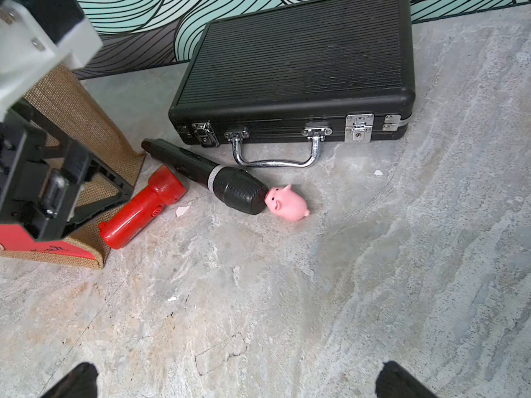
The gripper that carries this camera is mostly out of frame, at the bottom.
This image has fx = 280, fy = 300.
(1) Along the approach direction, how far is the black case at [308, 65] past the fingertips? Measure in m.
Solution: 0.335 m ahead.
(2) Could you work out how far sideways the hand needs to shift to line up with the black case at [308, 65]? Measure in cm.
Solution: I'd say 9.5 cm to the right.
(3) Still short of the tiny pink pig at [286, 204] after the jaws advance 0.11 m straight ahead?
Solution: Yes
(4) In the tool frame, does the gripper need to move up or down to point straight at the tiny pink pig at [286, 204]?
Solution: Shift down.
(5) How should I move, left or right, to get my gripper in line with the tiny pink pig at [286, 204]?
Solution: Right, as far as I can tell.
